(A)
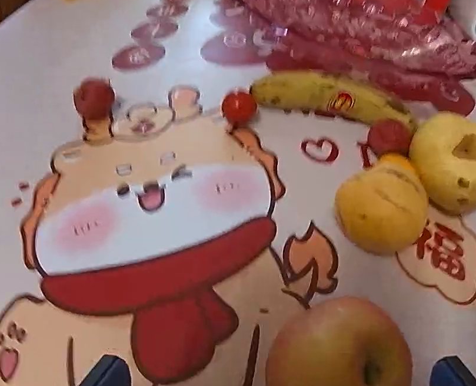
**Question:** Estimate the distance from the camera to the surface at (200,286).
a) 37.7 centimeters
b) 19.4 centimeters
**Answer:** b

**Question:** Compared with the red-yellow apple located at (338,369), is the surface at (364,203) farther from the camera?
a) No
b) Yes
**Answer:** b

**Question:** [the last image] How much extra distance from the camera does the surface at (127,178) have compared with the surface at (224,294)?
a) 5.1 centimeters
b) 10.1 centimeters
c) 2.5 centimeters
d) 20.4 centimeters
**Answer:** a

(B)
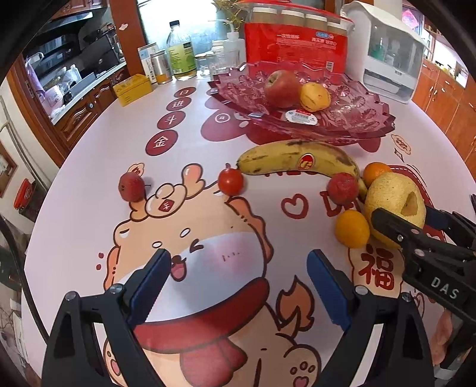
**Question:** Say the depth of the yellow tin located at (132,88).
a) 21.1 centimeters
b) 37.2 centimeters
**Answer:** b

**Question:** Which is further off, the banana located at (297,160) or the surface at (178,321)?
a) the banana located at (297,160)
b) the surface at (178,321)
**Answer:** a

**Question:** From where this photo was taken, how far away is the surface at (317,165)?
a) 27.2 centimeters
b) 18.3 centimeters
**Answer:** b

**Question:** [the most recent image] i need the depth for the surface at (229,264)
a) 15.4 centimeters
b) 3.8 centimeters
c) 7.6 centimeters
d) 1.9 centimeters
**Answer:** a

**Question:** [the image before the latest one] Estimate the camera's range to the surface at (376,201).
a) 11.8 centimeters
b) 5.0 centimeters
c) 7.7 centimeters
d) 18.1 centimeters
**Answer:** d

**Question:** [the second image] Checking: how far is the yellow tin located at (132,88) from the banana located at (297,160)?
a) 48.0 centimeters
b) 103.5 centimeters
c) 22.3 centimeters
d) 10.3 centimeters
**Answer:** a

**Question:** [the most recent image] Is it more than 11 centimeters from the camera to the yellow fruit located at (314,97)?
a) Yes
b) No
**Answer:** a

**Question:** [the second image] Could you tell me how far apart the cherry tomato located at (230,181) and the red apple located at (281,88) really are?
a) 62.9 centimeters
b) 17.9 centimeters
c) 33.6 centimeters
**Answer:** b

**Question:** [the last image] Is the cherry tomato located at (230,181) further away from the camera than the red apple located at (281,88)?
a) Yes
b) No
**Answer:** b

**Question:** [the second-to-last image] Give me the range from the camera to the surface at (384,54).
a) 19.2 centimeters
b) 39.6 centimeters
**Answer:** b

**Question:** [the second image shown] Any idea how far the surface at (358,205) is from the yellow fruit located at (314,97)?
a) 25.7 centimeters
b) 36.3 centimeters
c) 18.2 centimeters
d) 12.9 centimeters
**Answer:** c

